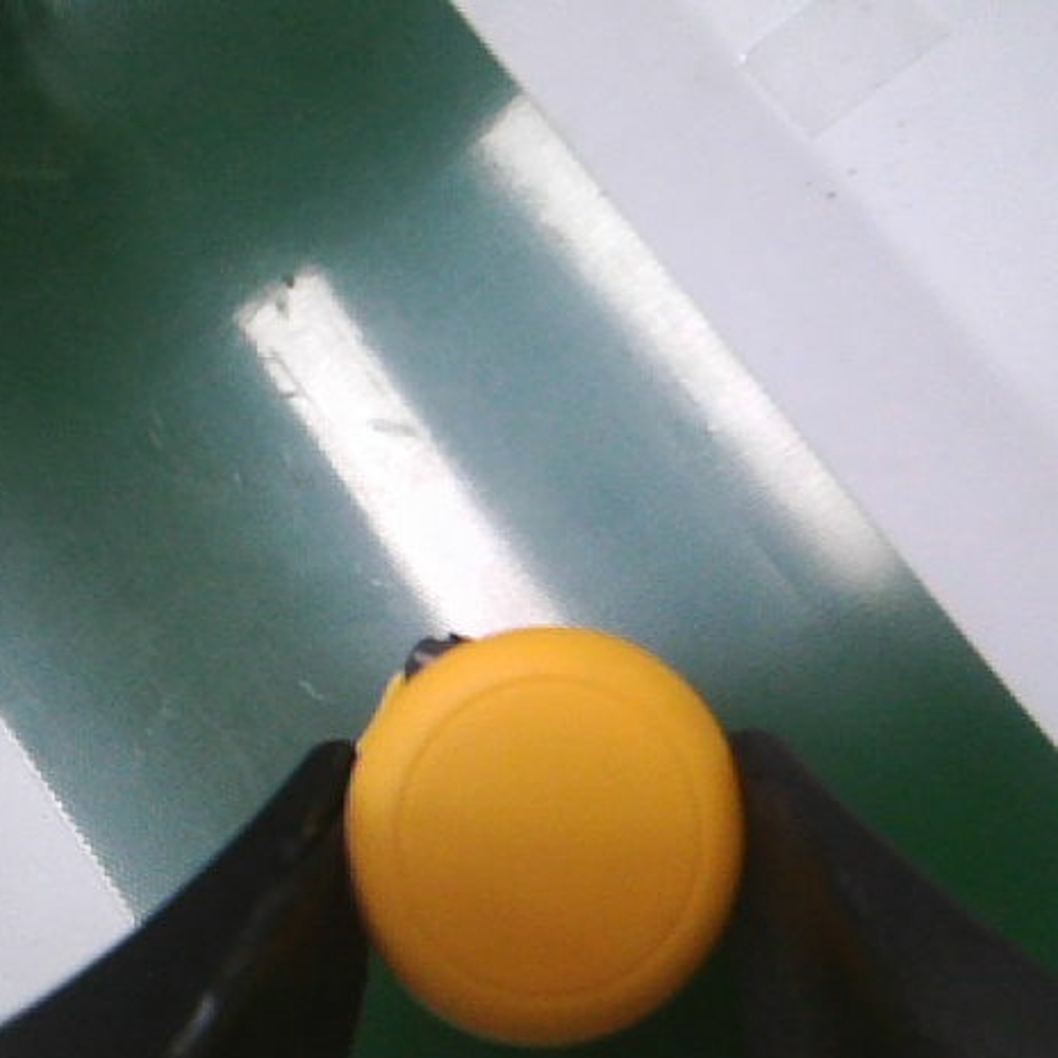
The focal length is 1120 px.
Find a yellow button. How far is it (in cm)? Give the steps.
Pixel: (544, 797)
Endpoints: (543, 629), (543, 1043)
Apparent size = 1043 - 629 = 414 px
Actual size ≈ 3.6 cm
Distance from the camera = focal length · actual size / apparent size = 1120 · 3.6 / 414 = 9.7 cm
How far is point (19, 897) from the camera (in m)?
0.266
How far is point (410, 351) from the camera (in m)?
0.214
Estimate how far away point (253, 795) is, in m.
0.199
